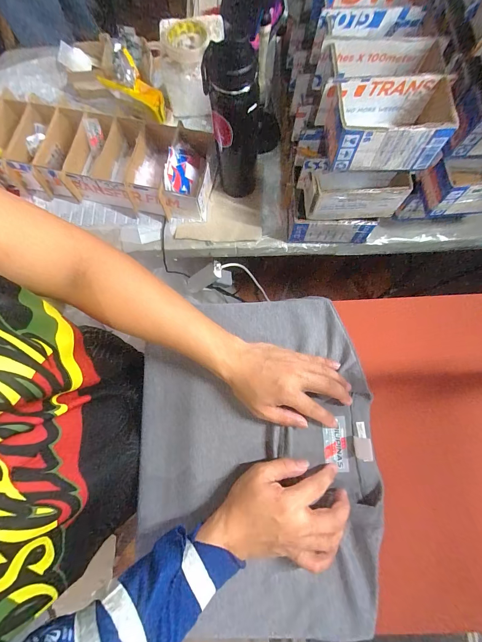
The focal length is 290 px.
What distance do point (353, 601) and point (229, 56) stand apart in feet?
2.215

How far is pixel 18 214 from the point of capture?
0.234 meters

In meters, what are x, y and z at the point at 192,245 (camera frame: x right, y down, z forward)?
(-0.102, -0.159, 0.605)

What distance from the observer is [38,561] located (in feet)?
0.736

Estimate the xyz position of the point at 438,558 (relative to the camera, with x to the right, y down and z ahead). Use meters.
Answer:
(0.239, 0.287, 0.346)

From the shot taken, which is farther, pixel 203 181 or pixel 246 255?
pixel 246 255

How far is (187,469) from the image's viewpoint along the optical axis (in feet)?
1.225

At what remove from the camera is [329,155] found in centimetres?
43.7

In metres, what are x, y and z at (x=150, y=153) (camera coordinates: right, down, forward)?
(-0.193, -0.359, 0.611)

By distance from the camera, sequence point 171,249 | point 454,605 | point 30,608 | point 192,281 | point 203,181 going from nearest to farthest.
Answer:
1. point 30,608
2. point 454,605
3. point 203,181
4. point 171,249
5. point 192,281

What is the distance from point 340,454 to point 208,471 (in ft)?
0.563

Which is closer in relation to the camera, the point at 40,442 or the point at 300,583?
the point at 40,442

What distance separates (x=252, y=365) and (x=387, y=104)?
444 millimetres

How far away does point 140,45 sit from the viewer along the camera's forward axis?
0.696 meters

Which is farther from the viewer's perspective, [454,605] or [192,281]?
[192,281]

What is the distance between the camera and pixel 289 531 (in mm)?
301

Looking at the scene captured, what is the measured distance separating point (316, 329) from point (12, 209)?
14.04 inches

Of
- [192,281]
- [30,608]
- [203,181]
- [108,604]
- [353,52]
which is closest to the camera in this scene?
[30,608]

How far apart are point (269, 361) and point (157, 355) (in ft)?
0.547

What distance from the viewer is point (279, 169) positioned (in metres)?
0.652

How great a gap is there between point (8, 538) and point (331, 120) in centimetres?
61.0

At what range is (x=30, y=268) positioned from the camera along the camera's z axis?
0.249 metres

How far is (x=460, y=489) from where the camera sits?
14.75 inches
